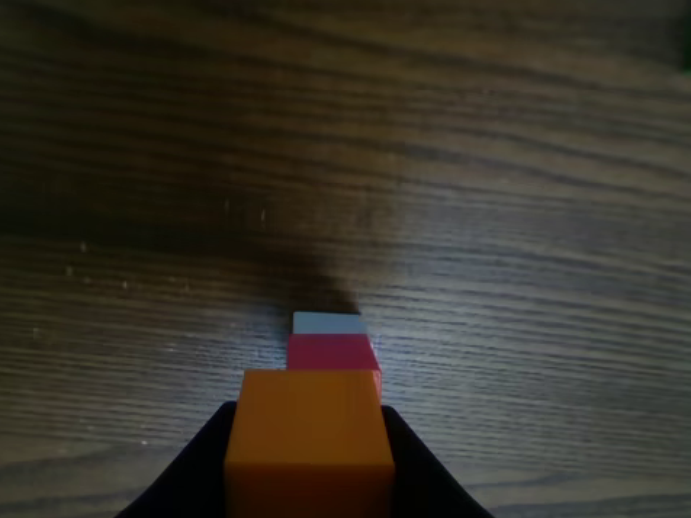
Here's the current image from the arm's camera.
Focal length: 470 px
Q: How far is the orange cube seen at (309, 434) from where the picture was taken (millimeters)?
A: About 74mm from the camera.
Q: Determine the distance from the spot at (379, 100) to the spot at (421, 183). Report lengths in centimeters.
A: Just about 3.2cm.
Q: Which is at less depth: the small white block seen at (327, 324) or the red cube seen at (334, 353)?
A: The red cube is closer.
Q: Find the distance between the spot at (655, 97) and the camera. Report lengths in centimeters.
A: Approximately 17.3cm.
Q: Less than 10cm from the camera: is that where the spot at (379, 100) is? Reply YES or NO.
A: NO
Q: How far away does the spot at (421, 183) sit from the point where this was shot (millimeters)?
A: The camera is 171mm from the spot at (421, 183).
